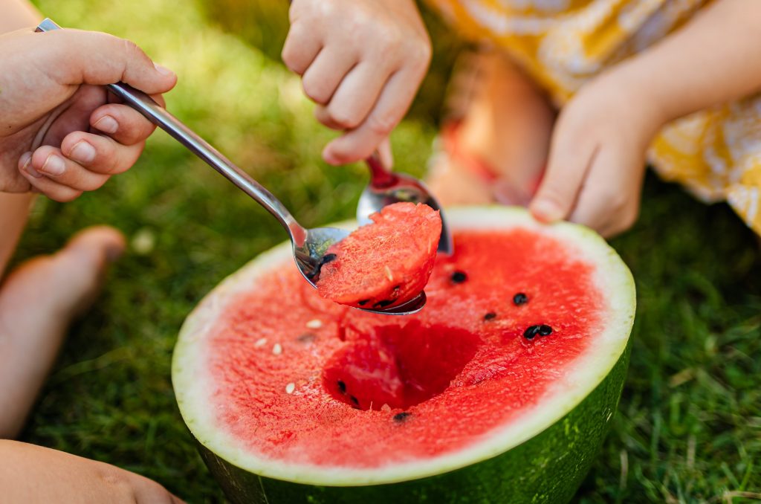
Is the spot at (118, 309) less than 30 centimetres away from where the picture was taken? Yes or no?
No
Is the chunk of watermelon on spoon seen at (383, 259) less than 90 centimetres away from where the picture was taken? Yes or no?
Yes
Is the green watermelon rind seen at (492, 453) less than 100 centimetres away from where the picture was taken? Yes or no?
Yes
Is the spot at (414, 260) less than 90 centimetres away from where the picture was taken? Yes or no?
Yes
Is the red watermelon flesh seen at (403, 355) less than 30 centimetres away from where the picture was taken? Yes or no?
No
